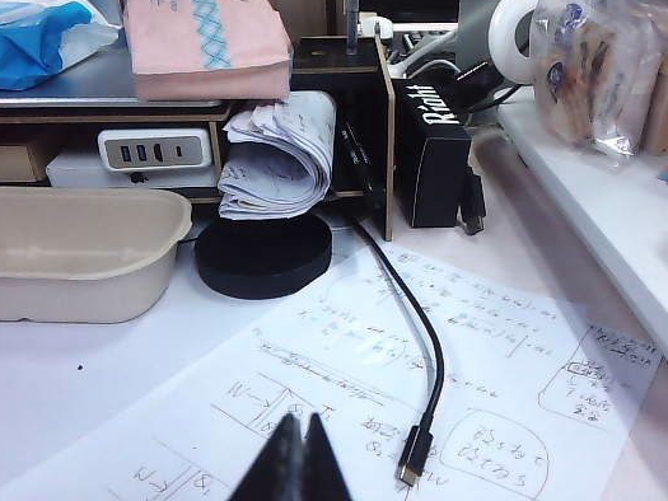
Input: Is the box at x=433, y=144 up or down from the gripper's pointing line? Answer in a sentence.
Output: Shift down.
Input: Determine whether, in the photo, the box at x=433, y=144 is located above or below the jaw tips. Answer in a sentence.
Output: The box at x=433, y=144 appears above the jaw tips in the photo.
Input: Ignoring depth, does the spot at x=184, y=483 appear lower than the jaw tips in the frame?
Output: Yes.
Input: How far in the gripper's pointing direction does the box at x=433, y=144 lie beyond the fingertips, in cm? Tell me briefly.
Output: 33.9 cm.
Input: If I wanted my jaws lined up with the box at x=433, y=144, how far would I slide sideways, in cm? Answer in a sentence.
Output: My estimate is 5.9 cm to the right.
